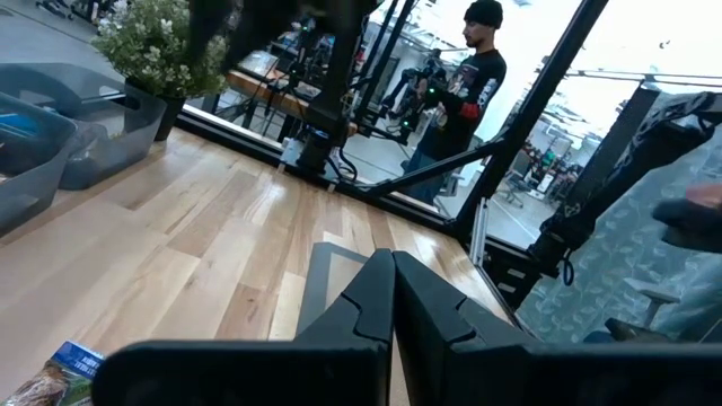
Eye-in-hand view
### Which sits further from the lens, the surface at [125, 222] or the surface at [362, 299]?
Farther: the surface at [125, 222]

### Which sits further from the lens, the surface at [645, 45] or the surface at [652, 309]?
Farther: the surface at [645, 45]

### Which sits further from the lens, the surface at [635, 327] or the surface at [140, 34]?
Farther: the surface at [635, 327]

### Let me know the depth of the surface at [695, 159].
I'd say 2.40 m.

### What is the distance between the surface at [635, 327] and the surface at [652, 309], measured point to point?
roughly 0.15 m

